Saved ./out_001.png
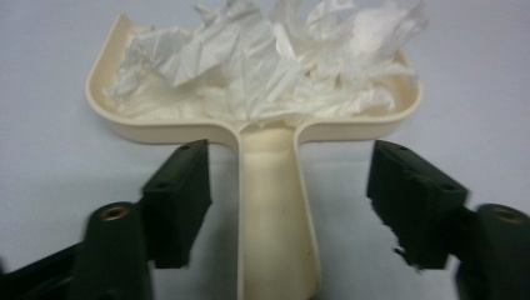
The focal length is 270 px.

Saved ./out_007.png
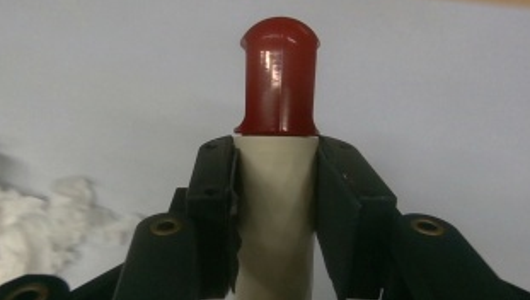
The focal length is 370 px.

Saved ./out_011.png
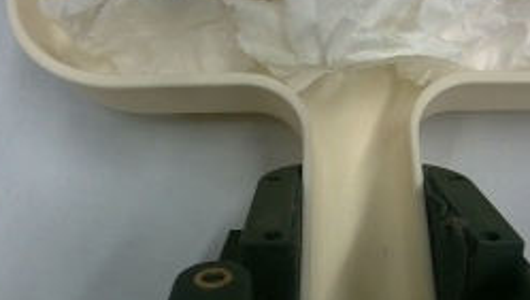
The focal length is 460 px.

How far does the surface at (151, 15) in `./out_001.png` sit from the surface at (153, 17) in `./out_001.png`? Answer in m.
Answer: 0.004 metres
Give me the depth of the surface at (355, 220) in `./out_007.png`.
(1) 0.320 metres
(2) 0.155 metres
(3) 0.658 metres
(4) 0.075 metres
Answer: 4
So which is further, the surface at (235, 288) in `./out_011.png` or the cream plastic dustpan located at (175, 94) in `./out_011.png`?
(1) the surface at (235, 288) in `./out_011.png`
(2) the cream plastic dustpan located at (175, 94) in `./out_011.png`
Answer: 2
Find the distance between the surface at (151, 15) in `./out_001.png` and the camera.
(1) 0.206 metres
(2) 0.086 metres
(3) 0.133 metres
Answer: 1
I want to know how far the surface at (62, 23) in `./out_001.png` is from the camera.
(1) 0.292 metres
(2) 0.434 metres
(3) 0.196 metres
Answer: 3
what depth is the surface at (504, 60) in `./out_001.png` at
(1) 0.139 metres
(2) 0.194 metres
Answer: 2
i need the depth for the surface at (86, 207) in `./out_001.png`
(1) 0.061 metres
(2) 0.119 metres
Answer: 2
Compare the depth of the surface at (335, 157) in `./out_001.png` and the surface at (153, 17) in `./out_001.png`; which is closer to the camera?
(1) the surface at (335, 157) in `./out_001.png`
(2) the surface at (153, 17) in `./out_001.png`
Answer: 1
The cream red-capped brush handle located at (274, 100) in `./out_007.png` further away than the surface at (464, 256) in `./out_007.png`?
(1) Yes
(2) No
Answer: 1
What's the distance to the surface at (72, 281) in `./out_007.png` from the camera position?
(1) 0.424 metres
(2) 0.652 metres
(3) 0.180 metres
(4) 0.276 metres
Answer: 3
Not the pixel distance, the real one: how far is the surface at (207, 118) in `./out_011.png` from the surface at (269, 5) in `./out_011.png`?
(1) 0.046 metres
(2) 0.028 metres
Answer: 1
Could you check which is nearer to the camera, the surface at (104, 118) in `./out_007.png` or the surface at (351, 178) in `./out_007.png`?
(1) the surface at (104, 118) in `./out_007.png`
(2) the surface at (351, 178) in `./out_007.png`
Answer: 2
